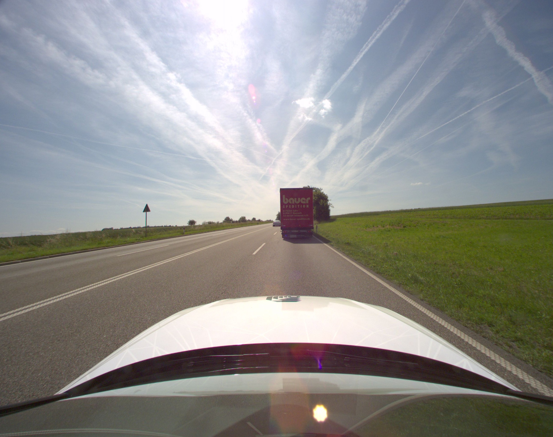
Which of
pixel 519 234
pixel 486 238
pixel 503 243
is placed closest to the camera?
pixel 503 243

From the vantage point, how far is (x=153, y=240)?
56.6 feet

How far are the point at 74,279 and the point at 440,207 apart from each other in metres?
68.4

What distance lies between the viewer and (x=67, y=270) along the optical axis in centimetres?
697

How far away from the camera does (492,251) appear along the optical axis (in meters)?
8.37

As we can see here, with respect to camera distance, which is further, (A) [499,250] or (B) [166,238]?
(B) [166,238]

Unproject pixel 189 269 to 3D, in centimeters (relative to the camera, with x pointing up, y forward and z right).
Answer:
(-162, 657, -290)

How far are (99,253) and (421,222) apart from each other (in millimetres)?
29901

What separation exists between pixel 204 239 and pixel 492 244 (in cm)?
1791

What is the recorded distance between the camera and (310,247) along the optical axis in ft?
36.5

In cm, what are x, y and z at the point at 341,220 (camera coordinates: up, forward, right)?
(-68, 3892, 1153)

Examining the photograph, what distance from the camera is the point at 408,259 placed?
7.34 metres

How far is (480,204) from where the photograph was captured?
51.5m

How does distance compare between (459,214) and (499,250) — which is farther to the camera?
(459,214)

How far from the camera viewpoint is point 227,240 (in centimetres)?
1607

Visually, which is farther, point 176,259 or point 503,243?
point 503,243

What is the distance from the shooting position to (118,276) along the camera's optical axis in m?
5.87

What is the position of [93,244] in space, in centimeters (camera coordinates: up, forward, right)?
(-172, 1340, -1210)

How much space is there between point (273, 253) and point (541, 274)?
320 inches

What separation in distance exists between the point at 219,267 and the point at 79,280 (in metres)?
3.64

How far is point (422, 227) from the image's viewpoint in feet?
75.7

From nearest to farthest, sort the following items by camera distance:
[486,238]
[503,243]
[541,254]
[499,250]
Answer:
[541,254] < [499,250] < [503,243] < [486,238]

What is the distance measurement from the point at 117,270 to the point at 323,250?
8.10 metres
